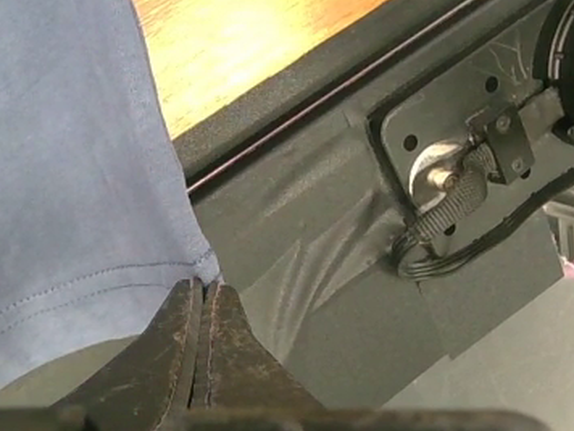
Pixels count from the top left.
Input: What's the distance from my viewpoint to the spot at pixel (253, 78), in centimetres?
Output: 21.6cm
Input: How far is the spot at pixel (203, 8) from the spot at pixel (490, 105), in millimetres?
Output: 118mm
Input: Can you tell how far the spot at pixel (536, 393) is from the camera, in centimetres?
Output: 30.5cm
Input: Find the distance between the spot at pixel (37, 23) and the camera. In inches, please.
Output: 7.1in
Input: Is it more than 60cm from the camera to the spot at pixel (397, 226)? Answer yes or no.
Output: No
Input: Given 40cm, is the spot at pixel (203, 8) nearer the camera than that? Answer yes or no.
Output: Yes
